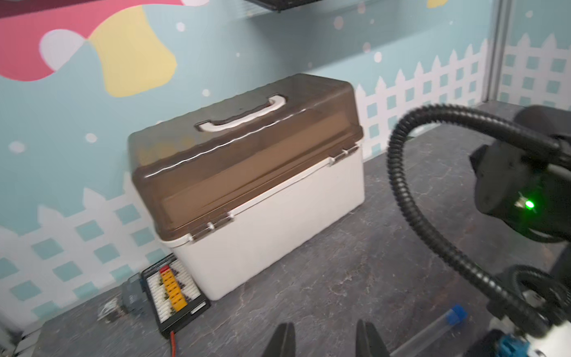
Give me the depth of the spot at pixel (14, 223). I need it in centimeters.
about 47.1 centimeters
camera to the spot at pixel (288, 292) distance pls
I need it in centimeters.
about 39.9 centimeters
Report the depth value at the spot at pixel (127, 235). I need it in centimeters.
about 53.8 centimeters
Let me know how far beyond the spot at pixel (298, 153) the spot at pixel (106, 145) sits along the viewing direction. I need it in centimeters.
about 7.2 centimeters
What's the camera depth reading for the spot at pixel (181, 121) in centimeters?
about 43.6 centimeters
